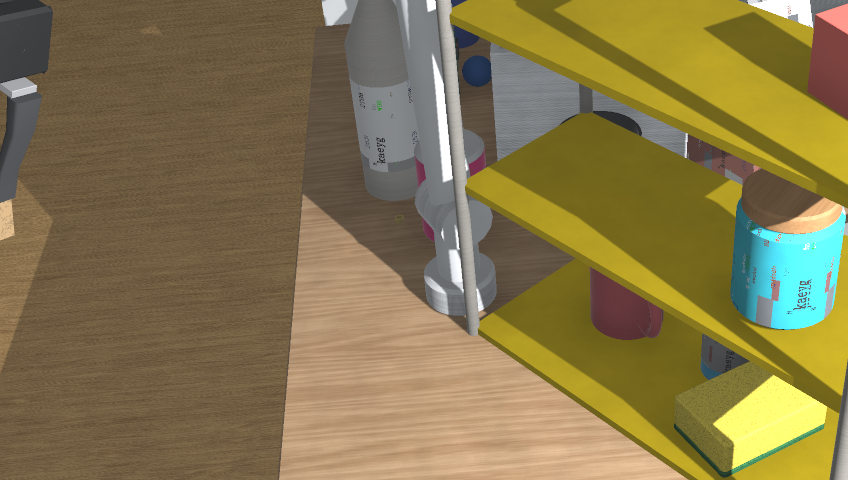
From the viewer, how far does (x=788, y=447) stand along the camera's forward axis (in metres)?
1.082

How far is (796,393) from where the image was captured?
1.076 metres

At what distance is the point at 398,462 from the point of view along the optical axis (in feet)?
3.680

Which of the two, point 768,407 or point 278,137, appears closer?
point 768,407

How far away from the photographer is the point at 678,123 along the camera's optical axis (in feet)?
2.880

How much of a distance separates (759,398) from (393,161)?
0.510 metres

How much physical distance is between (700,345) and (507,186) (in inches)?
9.70

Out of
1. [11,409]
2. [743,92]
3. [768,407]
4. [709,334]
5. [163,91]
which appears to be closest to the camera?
[743,92]

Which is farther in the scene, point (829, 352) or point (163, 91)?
point (163, 91)

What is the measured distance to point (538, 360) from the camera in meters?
1.196

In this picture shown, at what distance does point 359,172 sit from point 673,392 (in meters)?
0.507

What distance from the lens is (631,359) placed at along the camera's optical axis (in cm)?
118.6

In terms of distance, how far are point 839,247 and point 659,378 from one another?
0.290m

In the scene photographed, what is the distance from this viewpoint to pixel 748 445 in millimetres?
1051

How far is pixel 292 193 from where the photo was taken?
2.861 meters

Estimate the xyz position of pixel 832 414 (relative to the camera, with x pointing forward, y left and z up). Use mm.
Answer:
(1108, -359, -153)

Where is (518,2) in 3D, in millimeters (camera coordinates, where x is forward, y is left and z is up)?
(1035, -78, 195)

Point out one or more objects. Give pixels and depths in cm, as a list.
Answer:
- jar [785, 253]: 89.8 cm
